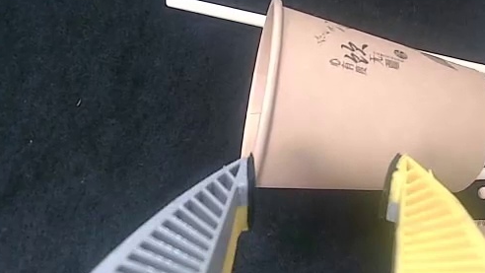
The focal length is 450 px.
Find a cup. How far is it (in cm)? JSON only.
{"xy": [373, 112], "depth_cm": 15.2}
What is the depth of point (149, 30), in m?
0.223
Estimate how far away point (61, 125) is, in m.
0.214
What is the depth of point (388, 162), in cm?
15.9
